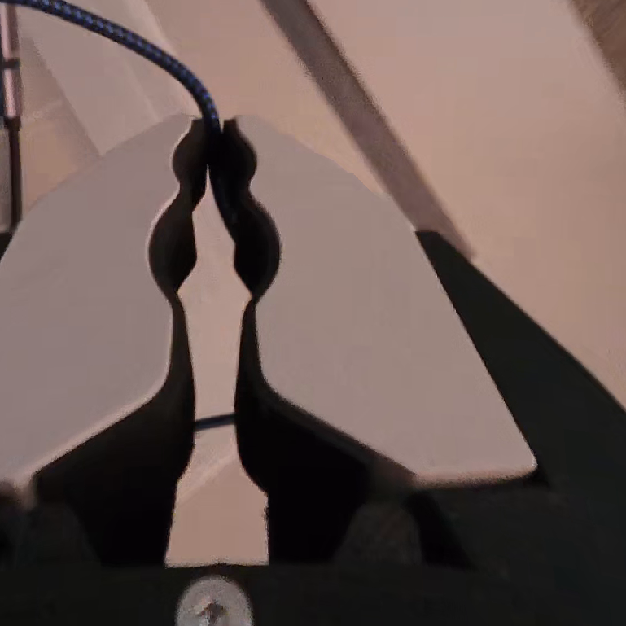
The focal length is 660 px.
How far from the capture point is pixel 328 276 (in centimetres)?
9.0

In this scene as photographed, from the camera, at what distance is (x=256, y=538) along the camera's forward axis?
0.34 m

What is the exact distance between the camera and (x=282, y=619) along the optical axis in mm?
57

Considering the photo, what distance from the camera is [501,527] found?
0.07 metres

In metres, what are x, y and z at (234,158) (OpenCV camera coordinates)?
(-0.014, -0.029, 0.114)

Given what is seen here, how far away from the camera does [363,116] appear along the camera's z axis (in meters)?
0.33

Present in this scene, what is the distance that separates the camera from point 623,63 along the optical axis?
4.731ft

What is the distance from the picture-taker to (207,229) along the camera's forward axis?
297 millimetres

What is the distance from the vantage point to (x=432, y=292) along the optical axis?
9.0 centimetres

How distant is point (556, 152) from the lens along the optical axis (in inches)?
15.82
